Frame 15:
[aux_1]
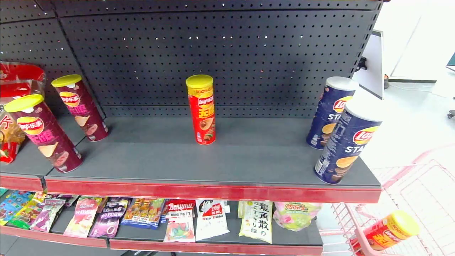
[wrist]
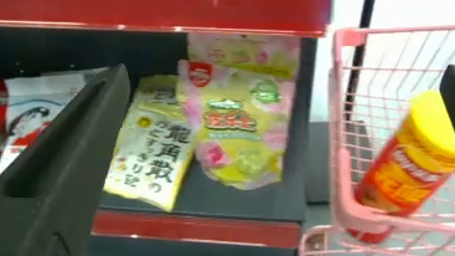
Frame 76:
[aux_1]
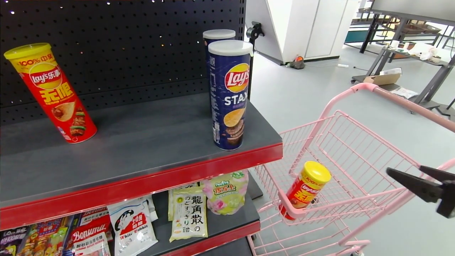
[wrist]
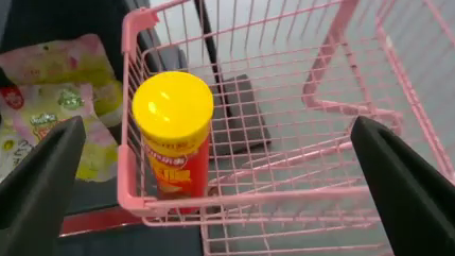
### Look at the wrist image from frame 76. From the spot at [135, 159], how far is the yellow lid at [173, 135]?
13.8 centimeters.

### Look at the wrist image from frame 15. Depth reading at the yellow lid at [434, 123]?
34.2 centimeters.

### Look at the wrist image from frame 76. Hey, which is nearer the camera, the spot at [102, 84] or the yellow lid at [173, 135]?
The yellow lid at [173, 135].

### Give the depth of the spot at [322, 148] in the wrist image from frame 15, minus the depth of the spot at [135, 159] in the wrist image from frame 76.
88.7 centimeters.

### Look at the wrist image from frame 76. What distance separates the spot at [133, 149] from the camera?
40.0 centimeters.

